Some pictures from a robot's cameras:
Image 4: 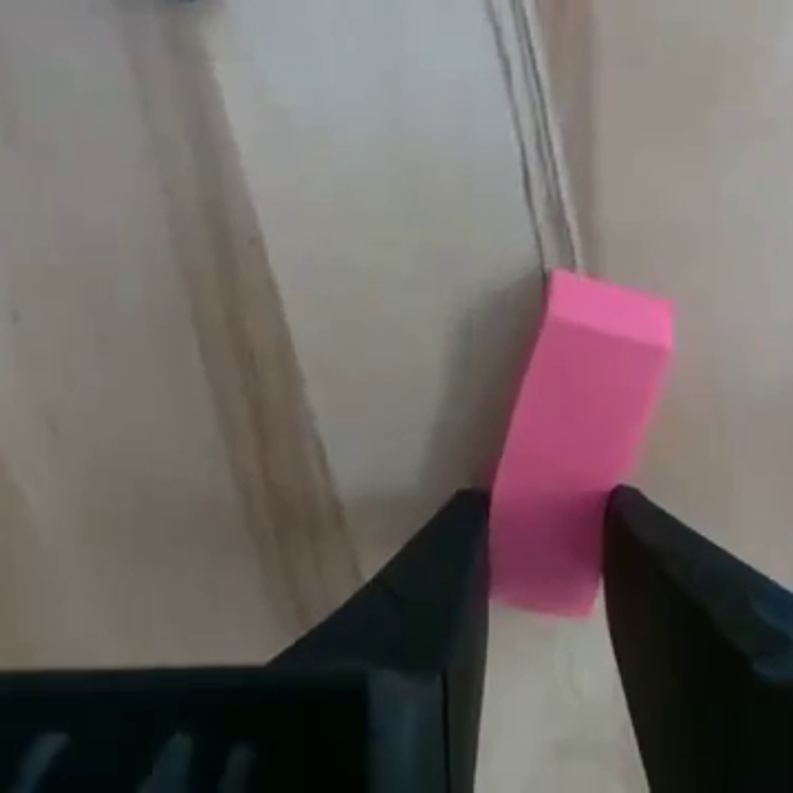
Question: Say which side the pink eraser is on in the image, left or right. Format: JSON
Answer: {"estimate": "right"}

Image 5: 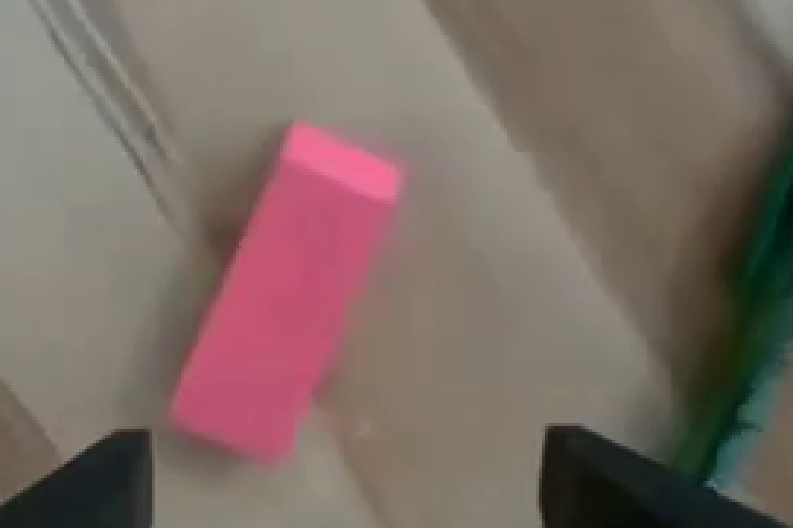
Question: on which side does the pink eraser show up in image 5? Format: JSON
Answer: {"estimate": "left"}

